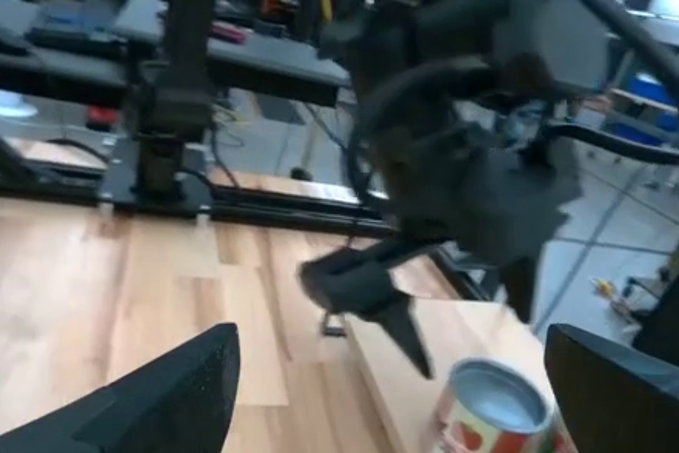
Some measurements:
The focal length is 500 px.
Question: Does pointing the jaws straight at the can near <491, 413> require an upward or a downward shift in the gripper camera image? Tell me briefly.
Answer: The gripper should go down.

Question: Would moving the gripper 8 centimetres in its pointing direction leave it still before the can near <491, 413>? (Y/N)
Answer: Y

Question: How far should you strafe to line up with the can near <491, 413>? Tell me briefly.
Answer: For the can near <491, 413>: 7.0 centimetres to the right.

